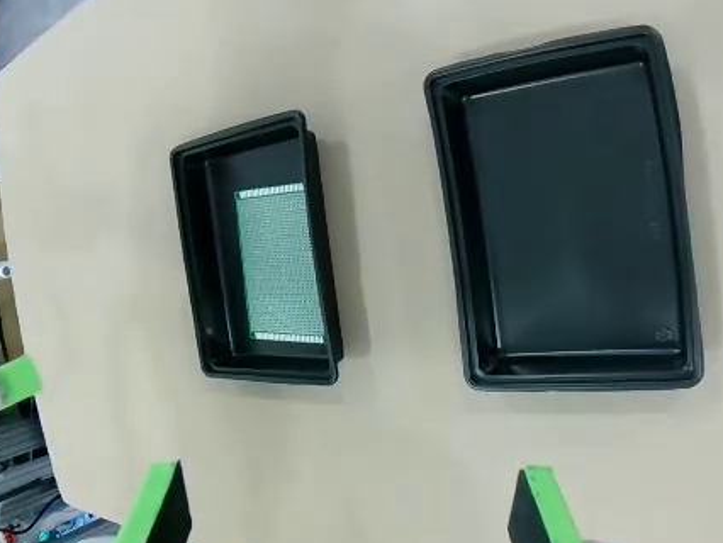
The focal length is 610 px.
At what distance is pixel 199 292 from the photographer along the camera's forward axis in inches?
18.83

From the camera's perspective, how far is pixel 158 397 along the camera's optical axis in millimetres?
568

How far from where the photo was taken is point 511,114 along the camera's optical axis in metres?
0.350

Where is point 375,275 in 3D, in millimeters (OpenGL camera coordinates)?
(10, -3, -418)

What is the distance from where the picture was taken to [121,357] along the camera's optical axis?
59.4cm

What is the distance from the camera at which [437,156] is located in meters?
0.383

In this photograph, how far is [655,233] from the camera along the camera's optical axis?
0.314 metres

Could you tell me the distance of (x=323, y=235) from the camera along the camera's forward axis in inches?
16.35

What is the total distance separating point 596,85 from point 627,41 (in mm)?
39

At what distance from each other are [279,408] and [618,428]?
0.267m

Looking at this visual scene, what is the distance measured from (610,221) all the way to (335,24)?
0.756 ft

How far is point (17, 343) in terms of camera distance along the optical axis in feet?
5.896

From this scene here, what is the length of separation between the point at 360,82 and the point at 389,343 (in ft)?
0.596

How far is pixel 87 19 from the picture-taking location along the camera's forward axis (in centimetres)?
56.4

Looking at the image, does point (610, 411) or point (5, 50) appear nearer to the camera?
point (610, 411)

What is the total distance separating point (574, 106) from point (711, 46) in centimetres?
9.0

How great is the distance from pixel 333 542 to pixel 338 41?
1.287 ft

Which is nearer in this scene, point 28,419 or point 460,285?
point 460,285

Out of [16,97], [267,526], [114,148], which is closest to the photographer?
[267,526]

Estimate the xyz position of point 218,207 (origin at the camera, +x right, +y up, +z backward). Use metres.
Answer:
(-0.117, 0.053, -0.488)

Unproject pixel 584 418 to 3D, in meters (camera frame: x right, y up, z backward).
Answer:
(0.138, -0.089, -0.350)

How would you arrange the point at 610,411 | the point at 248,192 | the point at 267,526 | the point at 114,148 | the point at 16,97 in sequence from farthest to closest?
the point at 16,97 → the point at 114,148 → the point at 267,526 → the point at 248,192 → the point at 610,411

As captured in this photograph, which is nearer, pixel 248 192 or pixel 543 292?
pixel 543 292
